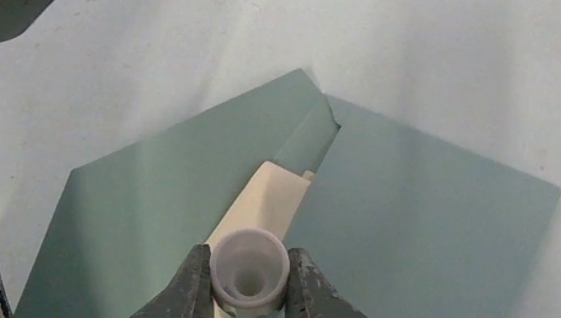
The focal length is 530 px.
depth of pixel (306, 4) Approximately 300 millimetres.
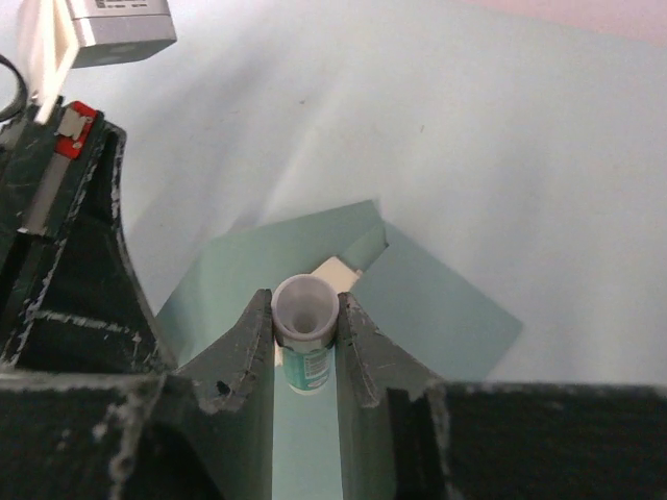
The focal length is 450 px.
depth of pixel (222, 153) Approximately 341 millimetres.
